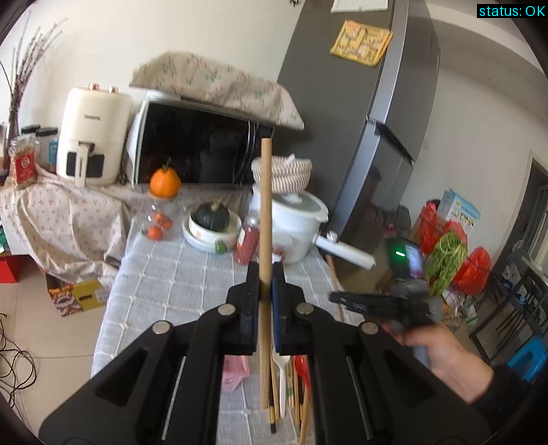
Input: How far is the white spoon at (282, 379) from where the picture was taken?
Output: 0.286 m
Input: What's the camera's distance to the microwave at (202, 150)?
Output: 0.601 m
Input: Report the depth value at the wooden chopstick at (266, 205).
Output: 0.116 m
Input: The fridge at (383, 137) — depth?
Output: 0.624 m
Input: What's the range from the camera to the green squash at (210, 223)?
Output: 0.545 m
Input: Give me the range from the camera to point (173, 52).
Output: 0.374 m
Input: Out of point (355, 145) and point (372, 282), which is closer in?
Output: point (355, 145)
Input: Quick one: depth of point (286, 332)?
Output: 0.070 m
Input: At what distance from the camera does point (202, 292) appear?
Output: 0.427 m
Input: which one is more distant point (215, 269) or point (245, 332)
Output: point (215, 269)
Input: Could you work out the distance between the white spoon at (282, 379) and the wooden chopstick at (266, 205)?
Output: 0.340 m
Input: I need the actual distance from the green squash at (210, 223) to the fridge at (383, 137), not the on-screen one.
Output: 0.639 m
